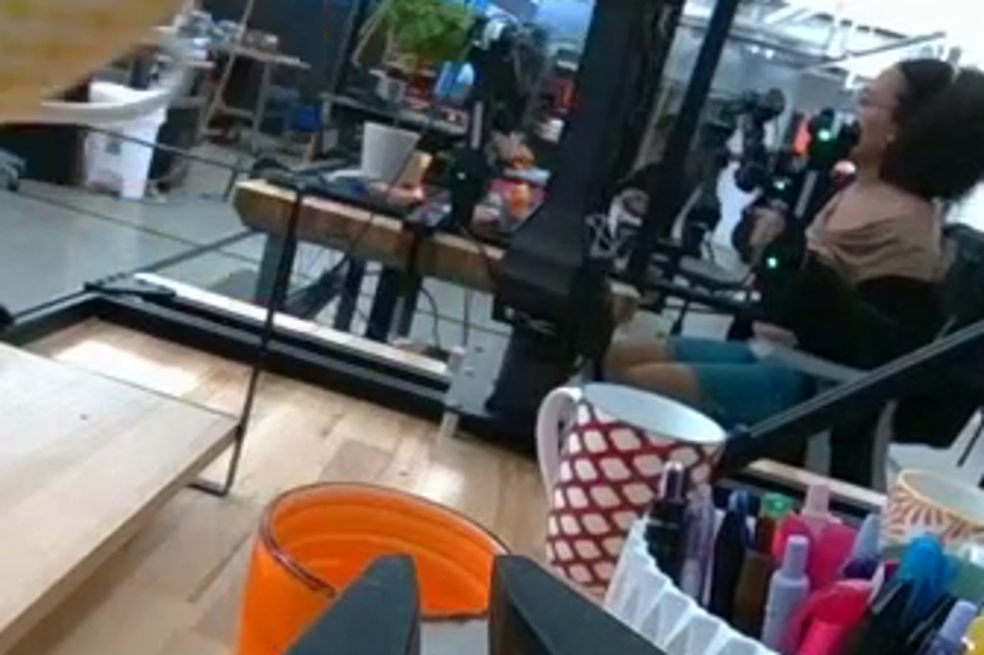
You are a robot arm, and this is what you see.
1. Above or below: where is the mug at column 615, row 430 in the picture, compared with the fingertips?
above
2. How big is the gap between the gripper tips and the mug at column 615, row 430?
43.1 cm
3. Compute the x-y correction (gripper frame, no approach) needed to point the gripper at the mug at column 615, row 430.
right by 11.9 cm / down by 12.1 cm
